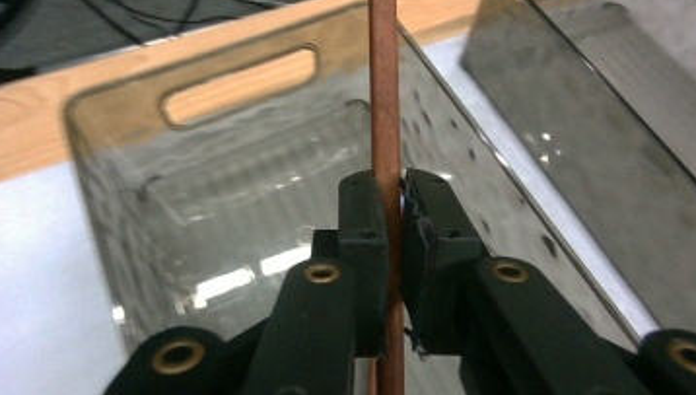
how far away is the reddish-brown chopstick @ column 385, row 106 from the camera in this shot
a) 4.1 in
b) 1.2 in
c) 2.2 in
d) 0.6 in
a)
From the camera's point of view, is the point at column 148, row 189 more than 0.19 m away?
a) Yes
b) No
a)
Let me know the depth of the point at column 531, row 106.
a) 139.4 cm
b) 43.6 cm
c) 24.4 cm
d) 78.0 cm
c)
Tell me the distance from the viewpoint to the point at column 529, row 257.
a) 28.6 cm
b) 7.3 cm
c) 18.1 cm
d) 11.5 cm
c)
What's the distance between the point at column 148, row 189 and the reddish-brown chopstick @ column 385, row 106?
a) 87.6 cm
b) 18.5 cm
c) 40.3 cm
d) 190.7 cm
b)
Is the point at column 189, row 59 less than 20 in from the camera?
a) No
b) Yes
b)
